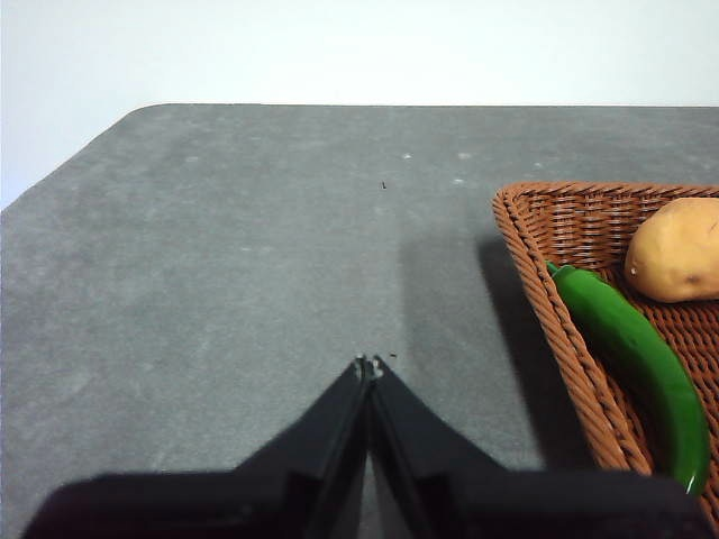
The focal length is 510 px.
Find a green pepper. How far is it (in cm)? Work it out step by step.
Location: (635, 364)
Edges: (618, 381), (673, 351)
Apparent span = √((673 - 618)² + (381 - 351)²) = 63 px
Real span ≈ 3.2 cm
Depth = focal length · real span / apparent span = 510 · 3.2 / 63 = 25.9 cm
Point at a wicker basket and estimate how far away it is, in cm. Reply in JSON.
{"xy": [528, 240], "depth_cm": 29.6}
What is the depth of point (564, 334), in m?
0.23
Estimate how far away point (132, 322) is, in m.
0.33
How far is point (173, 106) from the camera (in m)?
0.73
